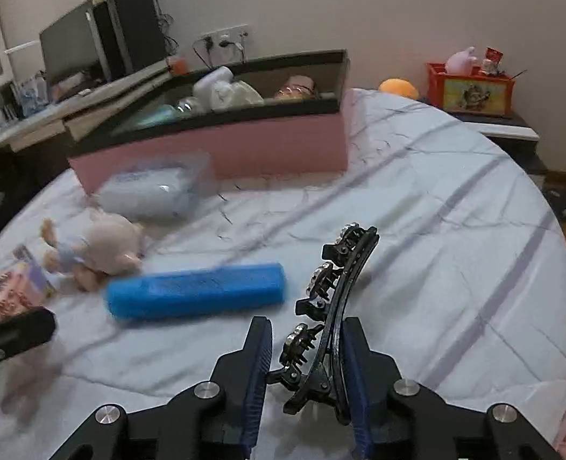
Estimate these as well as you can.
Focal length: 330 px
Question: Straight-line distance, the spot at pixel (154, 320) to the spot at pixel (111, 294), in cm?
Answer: 2.8

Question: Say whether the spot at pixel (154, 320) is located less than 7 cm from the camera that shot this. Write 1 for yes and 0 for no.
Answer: 0

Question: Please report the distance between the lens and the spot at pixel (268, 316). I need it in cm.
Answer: 15.1

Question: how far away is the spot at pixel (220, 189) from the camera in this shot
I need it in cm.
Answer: 25.7

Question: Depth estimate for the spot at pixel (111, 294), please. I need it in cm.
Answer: 15.9

